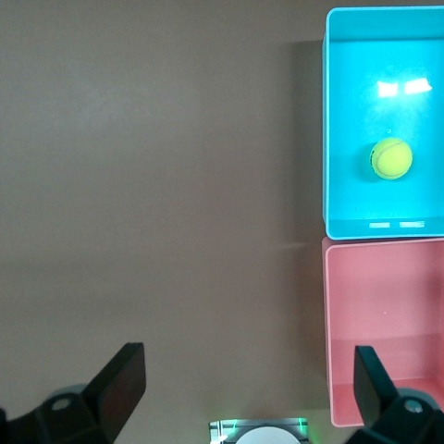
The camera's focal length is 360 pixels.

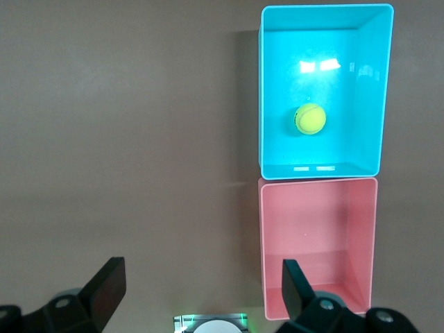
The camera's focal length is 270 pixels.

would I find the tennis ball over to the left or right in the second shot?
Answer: Right.
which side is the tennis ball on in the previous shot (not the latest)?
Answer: Right.
